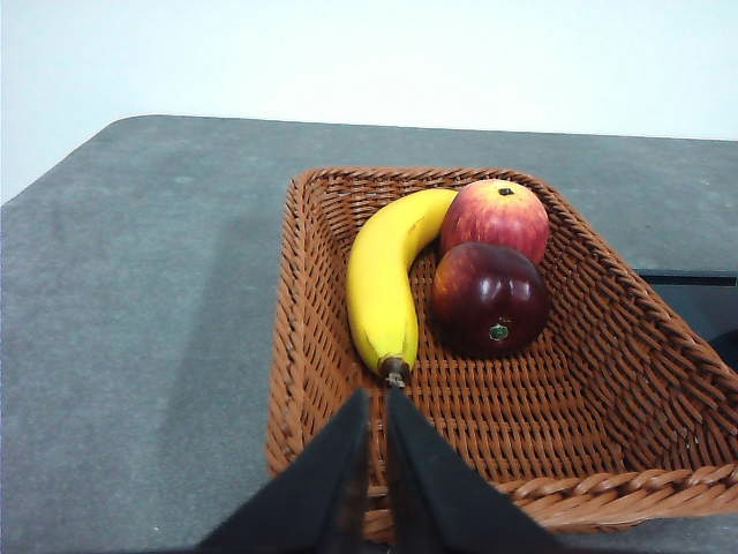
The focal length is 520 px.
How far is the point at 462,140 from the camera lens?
0.68 m

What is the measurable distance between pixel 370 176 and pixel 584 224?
0.15 meters

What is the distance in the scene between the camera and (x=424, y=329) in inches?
12.65

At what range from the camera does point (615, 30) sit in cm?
66.1

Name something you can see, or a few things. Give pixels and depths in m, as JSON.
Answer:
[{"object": "wicker basket", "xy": [310, 345], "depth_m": 0.238}, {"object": "banana", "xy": [388, 278], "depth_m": 0.295}, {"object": "dark purple fruit", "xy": [489, 299], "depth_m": 0.274}, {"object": "red-orange apple", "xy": [497, 215], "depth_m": 0.323}]

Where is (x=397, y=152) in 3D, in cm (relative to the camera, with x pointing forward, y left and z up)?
(62.0, -2.3, 14.8)

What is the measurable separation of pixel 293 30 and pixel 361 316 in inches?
19.44

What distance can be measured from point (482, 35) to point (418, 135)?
14.3 centimetres

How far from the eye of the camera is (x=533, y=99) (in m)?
0.70

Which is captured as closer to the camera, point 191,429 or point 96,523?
point 96,523

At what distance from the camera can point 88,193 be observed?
18.66 inches

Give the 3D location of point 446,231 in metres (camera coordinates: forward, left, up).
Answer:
(0.352, -0.047, 0.031)

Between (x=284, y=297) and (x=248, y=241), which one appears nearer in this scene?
(x=284, y=297)

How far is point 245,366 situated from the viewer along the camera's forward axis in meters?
0.30

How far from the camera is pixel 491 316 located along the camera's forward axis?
10.88 inches

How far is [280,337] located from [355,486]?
0.14 metres

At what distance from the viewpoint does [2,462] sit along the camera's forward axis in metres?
0.24

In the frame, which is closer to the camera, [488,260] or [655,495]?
[655,495]
